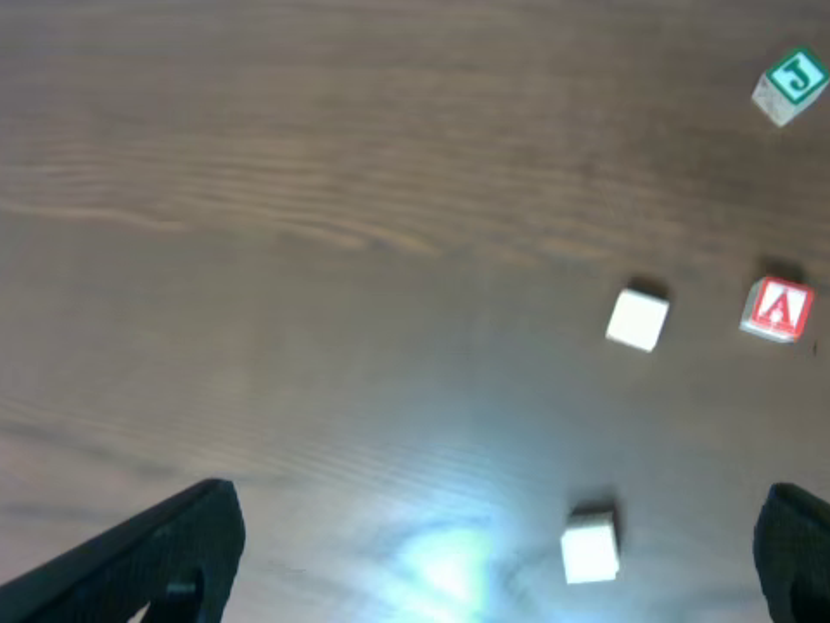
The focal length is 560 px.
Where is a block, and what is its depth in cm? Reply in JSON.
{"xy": [791, 85], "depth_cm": 34.8}
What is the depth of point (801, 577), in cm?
8.2
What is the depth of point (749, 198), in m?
0.376
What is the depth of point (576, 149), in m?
0.403
